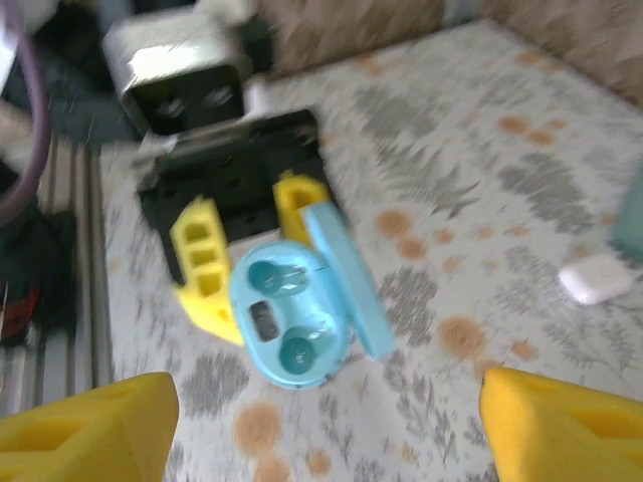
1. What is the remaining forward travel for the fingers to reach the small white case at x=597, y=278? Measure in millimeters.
About 234 mm along the axis.
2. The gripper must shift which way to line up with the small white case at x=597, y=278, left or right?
Right, I think.
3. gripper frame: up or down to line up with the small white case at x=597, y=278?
Go down.
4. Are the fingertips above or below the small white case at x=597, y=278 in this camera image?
In the camera image, the fingertips are below the small white case at x=597, y=278.
